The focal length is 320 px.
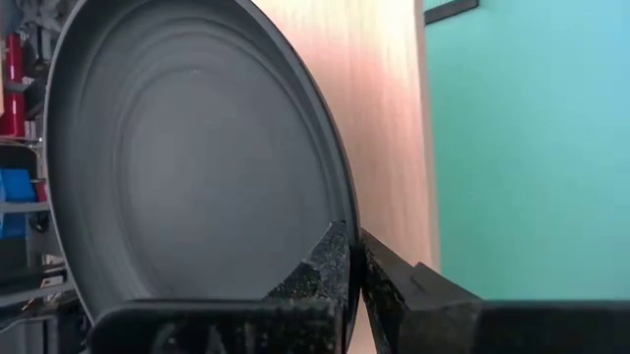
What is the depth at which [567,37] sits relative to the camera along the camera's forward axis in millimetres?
197

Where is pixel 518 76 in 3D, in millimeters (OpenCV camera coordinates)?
(137, -69, 214)

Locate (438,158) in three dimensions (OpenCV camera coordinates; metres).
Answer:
(0.096, -0.016, 0.249)

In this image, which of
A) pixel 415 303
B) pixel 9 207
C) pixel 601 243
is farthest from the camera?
pixel 9 207

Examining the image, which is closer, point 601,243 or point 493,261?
point 601,243

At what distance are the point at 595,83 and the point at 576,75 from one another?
0.035 feet

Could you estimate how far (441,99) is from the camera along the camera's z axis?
24.6 centimetres

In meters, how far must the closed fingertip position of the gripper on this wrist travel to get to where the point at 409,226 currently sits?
0.024

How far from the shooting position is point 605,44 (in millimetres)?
186

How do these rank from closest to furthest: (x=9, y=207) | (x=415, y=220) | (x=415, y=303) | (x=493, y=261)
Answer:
1. (x=415, y=303)
2. (x=415, y=220)
3. (x=493, y=261)
4. (x=9, y=207)

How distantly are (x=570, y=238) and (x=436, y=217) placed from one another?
0.472 ft

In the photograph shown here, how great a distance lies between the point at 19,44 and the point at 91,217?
2.892 metres

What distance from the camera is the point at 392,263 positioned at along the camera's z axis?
0.075 meters

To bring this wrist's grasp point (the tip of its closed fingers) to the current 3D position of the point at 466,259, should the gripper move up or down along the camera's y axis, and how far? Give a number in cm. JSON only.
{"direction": "down", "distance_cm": 4.2}

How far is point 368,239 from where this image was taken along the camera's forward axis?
92 millimetres

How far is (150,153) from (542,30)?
0.251 meters

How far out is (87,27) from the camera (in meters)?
0.150

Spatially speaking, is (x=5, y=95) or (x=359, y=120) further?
(x=5, y=95)

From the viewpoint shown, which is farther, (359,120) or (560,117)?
(560,117)

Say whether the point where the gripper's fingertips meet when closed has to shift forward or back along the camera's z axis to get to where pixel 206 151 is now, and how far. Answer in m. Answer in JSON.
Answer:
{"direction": "forward", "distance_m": 0.035}

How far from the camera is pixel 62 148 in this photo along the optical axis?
177 millimetres

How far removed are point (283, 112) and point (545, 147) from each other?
7.21 inches

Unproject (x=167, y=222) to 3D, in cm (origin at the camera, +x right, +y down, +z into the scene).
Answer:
(-7.6, 2.3, 16.3)

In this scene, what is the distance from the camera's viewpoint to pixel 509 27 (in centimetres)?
21.6

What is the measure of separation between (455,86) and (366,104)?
149 millimetres

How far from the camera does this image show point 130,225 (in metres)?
0.177

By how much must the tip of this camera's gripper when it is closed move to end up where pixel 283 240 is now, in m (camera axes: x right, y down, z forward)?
(-0.024, 0.007, 0.020)
